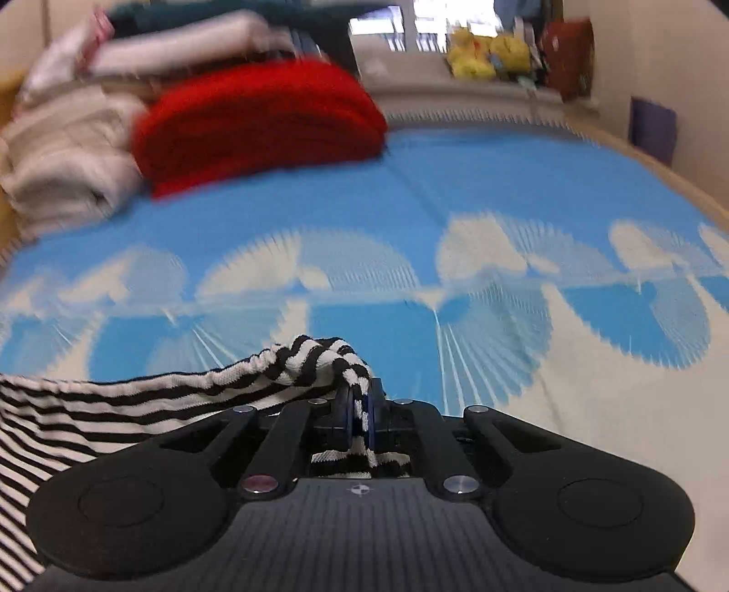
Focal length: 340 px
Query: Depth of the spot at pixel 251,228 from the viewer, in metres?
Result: 0.536m.
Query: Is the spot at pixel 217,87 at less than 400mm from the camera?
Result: No.
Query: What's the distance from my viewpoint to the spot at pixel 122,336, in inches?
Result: 14.1in.
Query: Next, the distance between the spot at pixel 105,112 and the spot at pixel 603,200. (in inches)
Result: 45.4in.
